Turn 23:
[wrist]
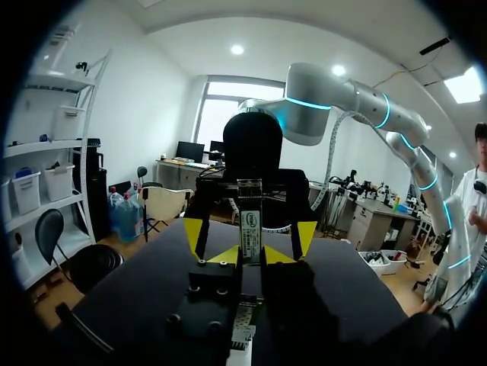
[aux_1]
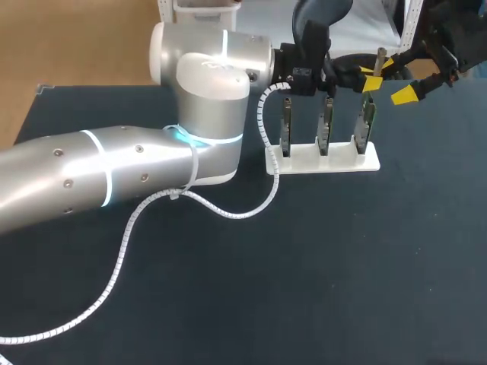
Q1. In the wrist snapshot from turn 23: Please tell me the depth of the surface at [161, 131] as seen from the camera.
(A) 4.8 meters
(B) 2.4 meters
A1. (B) 2.4 meters

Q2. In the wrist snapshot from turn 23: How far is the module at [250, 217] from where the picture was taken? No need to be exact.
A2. 0.1 meters

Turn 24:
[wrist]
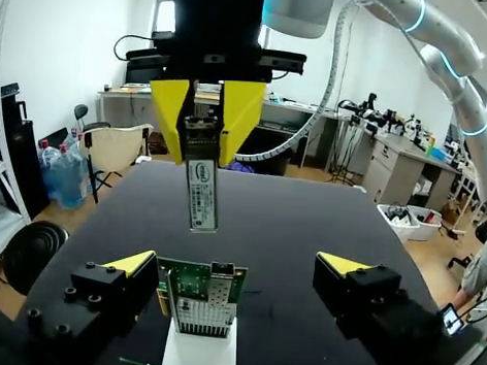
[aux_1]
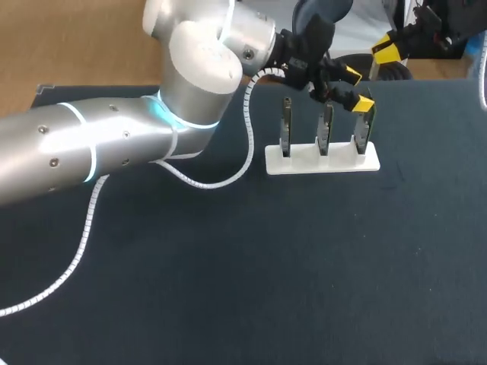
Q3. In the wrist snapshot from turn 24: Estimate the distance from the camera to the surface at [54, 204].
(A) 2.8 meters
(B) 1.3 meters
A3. (B) 1.3 meters

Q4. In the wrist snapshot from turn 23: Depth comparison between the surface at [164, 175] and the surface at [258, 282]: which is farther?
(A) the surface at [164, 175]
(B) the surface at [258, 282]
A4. (A) the surface at [164, 175]

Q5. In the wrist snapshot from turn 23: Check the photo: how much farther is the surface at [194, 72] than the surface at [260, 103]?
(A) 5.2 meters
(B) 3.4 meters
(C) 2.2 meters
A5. (C) 2.2 meters

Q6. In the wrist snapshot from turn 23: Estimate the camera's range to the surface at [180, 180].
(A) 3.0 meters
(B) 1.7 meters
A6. (A) 3.0 meters

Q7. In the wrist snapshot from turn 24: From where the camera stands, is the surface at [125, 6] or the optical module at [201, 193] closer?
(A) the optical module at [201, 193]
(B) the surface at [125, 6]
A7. (A) the optical module at [201, 193]

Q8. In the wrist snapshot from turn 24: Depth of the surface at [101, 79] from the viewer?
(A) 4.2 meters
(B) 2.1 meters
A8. (B) 2.1 meters

